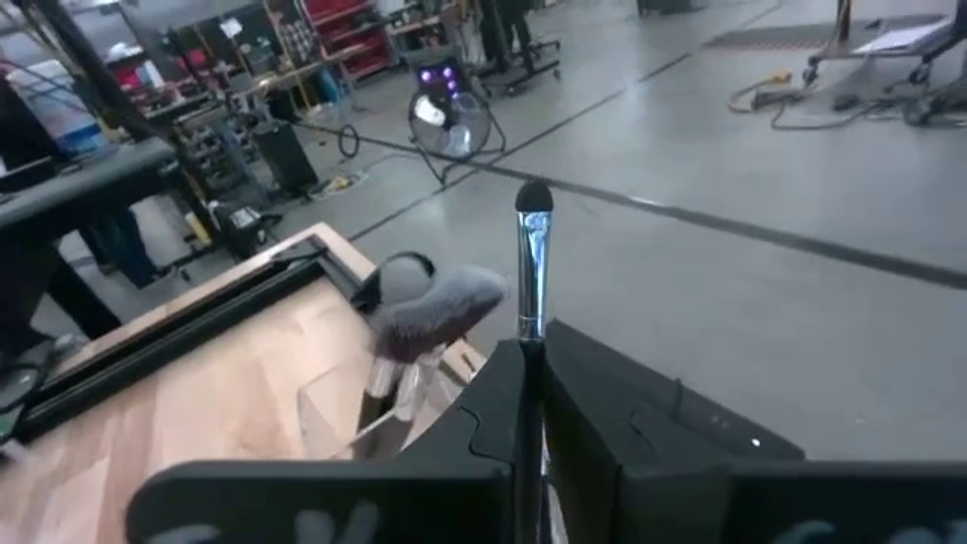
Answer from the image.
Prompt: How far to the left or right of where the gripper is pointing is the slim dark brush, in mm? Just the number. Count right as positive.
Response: -1

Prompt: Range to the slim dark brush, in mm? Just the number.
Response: 98

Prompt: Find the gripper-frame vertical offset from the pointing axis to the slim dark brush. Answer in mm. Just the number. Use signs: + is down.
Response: -21

